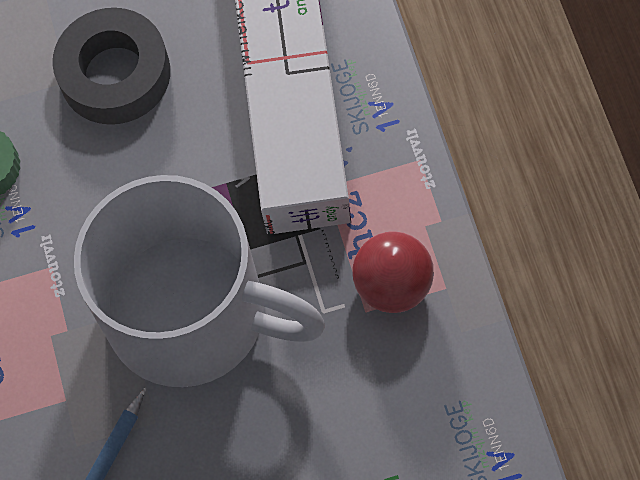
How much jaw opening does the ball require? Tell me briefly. Maybe 3.9 cm.
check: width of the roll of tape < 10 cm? Yes.
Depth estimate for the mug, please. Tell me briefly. Close to 80.8 cm.
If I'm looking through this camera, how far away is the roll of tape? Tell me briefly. Roughly 85.3 cm.
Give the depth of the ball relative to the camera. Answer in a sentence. The camera is 76.6 cm from the ball.
